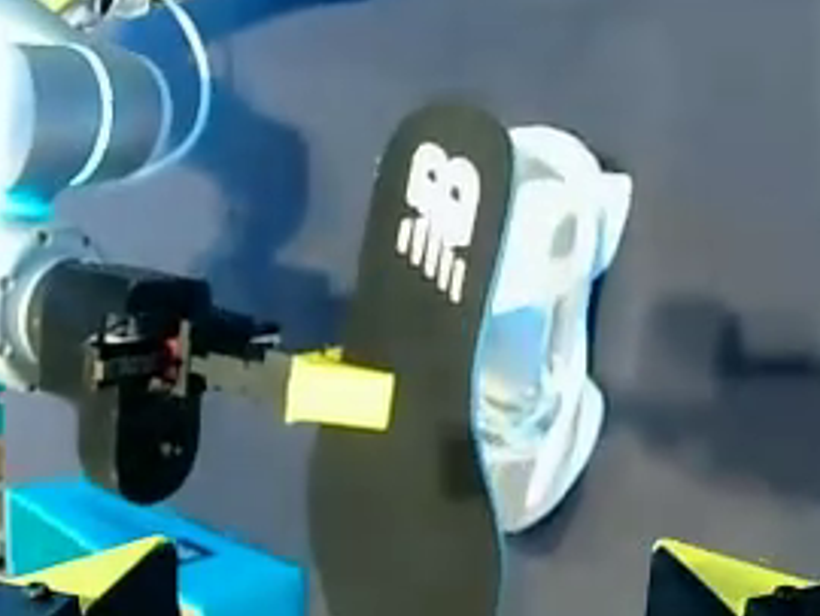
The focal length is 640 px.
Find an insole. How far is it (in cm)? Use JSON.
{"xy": [408, 553], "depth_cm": 25.4}
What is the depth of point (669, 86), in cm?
45.5
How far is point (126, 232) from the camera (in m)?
0.758
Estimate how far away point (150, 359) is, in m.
0.250
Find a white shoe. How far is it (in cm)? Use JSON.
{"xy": [536, 417], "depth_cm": 40.0}
